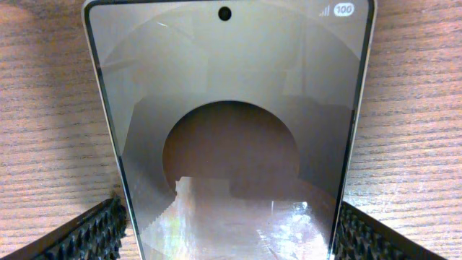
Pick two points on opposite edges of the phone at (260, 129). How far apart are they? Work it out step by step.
Physical size ≈ 7.7 cm
Edge pixels: (109, 129), (354, 129)
Apparent size = 354 - 109 = 245 px
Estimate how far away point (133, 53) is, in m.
0.065
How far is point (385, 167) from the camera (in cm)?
8.9
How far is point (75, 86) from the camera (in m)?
0.078
